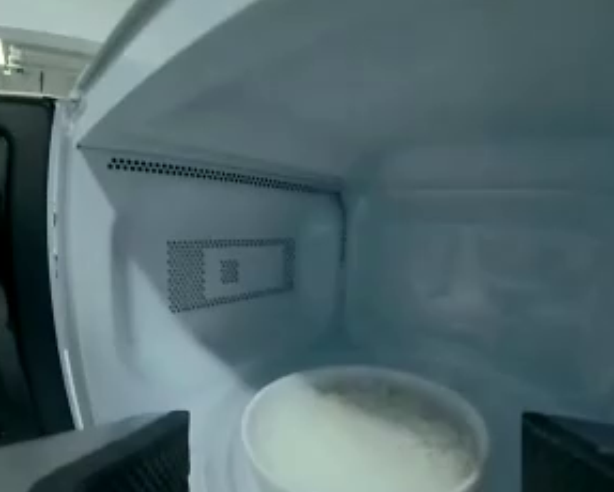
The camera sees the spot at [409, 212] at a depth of 297 millimeters.
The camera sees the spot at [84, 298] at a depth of 166 millimeters.
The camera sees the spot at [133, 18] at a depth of 91 millimeters.
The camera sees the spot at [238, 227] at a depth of 268 millimeters.
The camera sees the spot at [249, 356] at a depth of 266 millimeters.
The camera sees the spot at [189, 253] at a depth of 240 millimeters.
